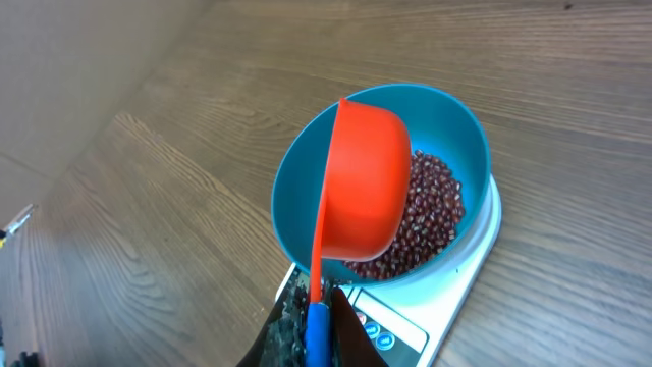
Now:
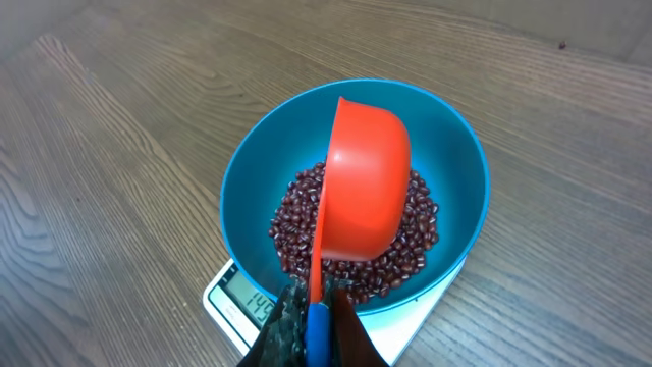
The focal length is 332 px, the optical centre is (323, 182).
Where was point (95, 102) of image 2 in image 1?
[164, 158]
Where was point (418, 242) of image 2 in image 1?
[446, 218]
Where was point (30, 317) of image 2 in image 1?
[148, 338]
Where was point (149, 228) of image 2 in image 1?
[224, 252]
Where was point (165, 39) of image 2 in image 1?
[209, 92]
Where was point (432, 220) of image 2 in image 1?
[457, 197]
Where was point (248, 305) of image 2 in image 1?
hidden
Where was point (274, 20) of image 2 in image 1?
[295, 53]
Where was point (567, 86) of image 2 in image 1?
[579, 43]
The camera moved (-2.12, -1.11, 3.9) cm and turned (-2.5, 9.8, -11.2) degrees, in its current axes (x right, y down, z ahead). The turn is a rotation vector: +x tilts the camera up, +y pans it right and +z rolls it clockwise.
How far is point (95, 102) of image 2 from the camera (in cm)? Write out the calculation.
Same point in image 1: (164, 158)
Lens distortion: small
Corrected for the turn = (164, 158) rotated by (2.5, -9.8, 11.2) degrees = (97, 100)
Parallax in x = 97 - 95 = 2 px, too small to triangulate
Estimated depth ~ 50.0 cm
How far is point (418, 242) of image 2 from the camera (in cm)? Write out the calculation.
Same point in image 1: (446, 218)
Lens distortion: small
Corrected for the turn = (446, 218) rotated by (2.5, -9.8, 11.2) degrees = (377, 219)
Parallax in x = 377 - 418 = -41 px
Pixels from centre = 377 - 323 = 54 px
Depth = (focal length * move right - pixels from centre * move ahead) / parallax = (332 * (-2.12) - 54 * 3.9) / (-41) = (-703.84 - 210.6) / (-41) = -914.44 / (-41) = 22.3 cm
